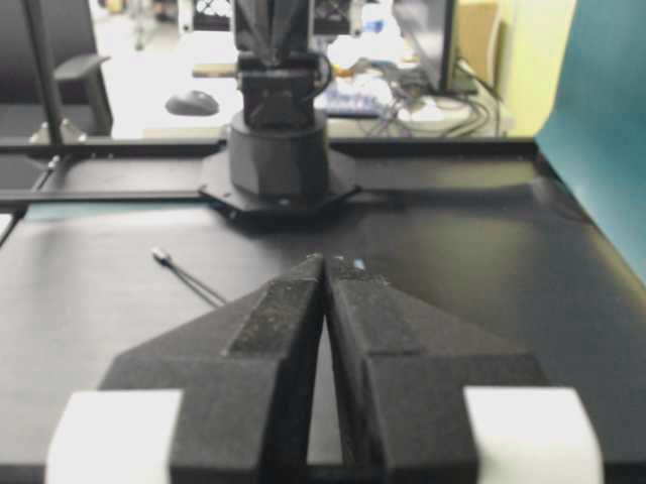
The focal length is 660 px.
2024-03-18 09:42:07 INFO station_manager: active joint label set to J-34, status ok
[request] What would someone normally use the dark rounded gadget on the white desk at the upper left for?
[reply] It is normally used to move the pointer and click on things on a computer screen.
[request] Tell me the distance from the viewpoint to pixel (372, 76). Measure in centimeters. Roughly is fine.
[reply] 135 centimetres
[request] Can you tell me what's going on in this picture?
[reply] A black gripper reaches over a dark tabletop toward a robot-like base mounted at the far edge, with a cluttered desk of cables and computer gear behind it.
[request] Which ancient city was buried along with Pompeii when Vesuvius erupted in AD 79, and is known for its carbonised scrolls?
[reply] Herculaneum
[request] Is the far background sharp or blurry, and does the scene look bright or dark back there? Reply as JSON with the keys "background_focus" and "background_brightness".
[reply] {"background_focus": "blurry", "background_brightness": "bright"}
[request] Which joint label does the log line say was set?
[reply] The log line says the joint label was set to J-34.
